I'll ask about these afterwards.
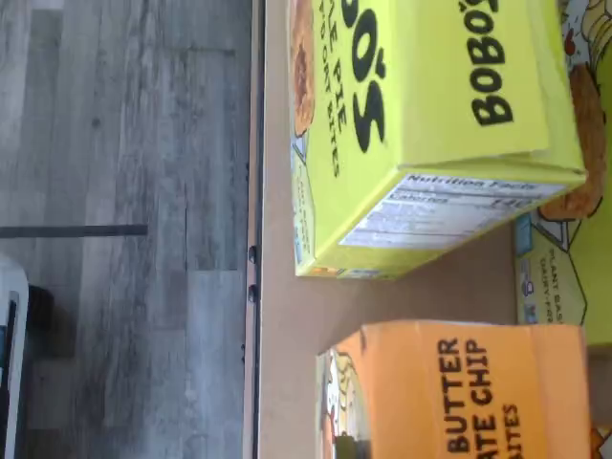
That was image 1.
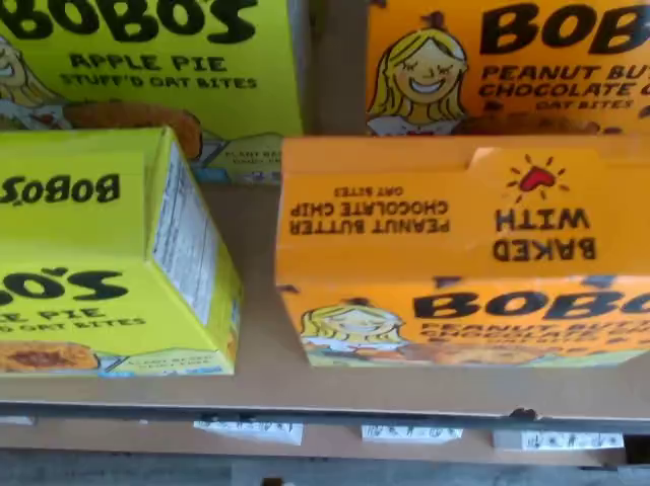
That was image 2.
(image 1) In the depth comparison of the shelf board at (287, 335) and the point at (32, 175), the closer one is the shelf board at (287, 335).
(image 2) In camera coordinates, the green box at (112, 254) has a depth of eighteen centimetres.
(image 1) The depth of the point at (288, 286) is twenty-seven centimetres.
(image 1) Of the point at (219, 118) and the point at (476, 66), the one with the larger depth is the point at (219, 118).
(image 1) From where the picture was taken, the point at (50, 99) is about one hundred three centimetres away.
